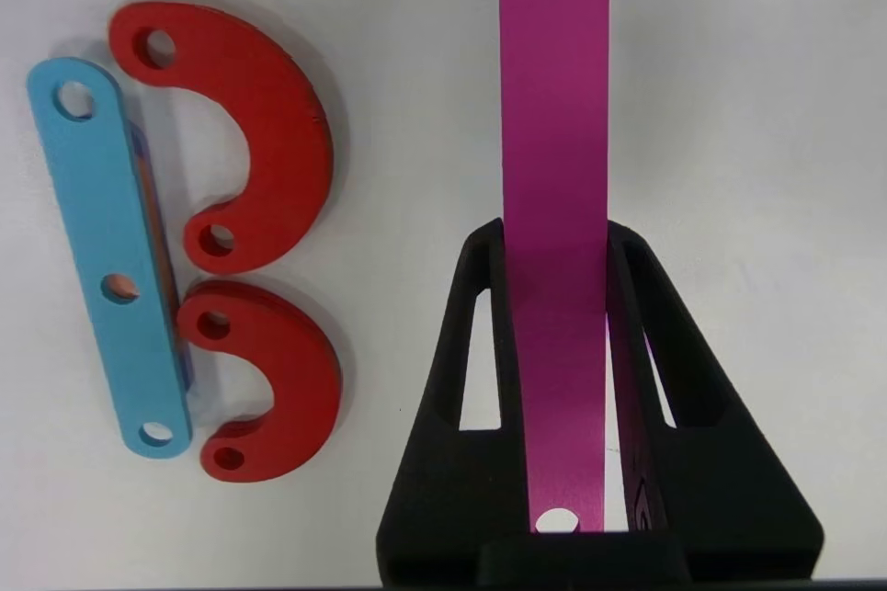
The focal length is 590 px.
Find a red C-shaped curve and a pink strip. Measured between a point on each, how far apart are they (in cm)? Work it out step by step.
Red C-shaped curve: pixel (230, 65), depth ≈ 14.7 cm
Pink strip: pixel (552, 12), depth ≈ 10.7 cm
Difference across the image ≈ 7.8 cm
Depth difference = 14.7 − 10.7 = 4.0 cm
Distance = √(difference across the image² + depth difference²) = √(7.8² + 4.0²) = 8.8 cm
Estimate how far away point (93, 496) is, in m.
0.205
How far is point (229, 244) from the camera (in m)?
0.172
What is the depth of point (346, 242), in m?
0.176
